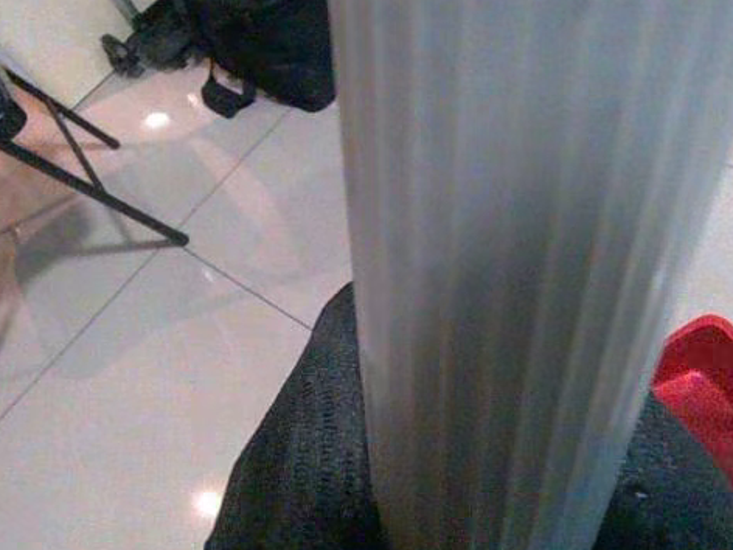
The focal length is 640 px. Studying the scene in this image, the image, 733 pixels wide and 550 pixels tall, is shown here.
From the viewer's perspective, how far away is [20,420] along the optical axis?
1079 mm

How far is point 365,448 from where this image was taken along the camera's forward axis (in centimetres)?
6.1

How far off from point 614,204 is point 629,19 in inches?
0.56

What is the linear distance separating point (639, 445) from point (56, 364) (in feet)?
3.96

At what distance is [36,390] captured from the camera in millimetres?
1100

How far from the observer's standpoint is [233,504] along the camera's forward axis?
0.06 meters

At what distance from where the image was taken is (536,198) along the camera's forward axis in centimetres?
5.1

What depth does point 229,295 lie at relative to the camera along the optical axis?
3.540 feet

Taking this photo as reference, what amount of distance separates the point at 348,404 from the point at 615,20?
0.138 feet

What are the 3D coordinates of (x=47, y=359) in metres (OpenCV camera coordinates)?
(-0.563, 0.148, 1.132)

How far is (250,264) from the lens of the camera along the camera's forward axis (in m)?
1.10

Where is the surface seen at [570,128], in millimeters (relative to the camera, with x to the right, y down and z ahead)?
(16, -12, 49)

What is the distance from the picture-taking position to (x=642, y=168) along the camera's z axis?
5.0cm

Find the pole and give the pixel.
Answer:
(514, 205)

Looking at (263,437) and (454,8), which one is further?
(263,437)

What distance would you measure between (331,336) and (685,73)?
4.4cm
